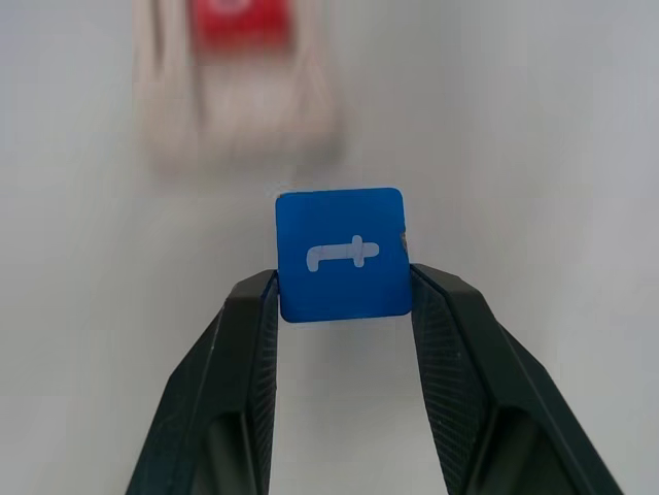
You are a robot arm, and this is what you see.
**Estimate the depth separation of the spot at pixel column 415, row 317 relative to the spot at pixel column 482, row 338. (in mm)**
27mm

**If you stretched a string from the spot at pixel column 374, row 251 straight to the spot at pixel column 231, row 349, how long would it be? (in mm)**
43mm

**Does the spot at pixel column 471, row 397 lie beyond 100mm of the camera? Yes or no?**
no

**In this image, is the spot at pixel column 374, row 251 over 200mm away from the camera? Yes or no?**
no

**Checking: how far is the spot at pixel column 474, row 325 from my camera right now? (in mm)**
68mm

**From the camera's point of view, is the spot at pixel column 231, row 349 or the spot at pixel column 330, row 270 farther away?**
the spot at pixel column 330, row 270

